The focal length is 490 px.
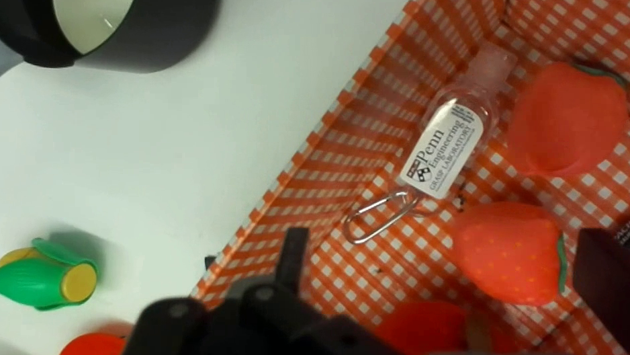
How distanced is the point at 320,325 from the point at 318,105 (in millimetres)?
221

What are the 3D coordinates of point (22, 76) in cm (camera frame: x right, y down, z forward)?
(-21.2, -7.3, 37.4)

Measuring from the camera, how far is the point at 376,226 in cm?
28.6

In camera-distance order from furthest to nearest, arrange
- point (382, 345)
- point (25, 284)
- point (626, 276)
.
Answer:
point (25, 284) > point (626, 276) > point (382, 345)

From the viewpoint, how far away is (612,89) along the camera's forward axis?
0.207 metres

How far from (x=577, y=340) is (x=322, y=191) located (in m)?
0.148

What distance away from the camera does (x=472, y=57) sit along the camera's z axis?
261mm

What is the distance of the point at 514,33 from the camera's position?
252mm

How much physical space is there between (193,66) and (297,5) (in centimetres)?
8.0

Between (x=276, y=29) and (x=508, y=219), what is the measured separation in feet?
0.594

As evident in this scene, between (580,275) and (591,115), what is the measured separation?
0.084 m

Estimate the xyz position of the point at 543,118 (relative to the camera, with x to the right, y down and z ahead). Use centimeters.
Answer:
(10.0, -2.6, 21.1)

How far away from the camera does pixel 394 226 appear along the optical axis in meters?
0.283

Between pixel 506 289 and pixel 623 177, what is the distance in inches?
3.45

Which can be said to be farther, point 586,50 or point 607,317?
point 586,50

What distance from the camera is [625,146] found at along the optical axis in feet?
0.788

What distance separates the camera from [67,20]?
30.9 cm

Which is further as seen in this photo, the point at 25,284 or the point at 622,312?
the point at 25,284

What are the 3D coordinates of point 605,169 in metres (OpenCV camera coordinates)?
(0.149, -0.004, 0.245)

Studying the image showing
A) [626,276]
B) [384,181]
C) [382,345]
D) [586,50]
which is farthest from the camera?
[384,181]

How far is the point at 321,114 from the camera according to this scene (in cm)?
30.5

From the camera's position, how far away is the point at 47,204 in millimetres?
379
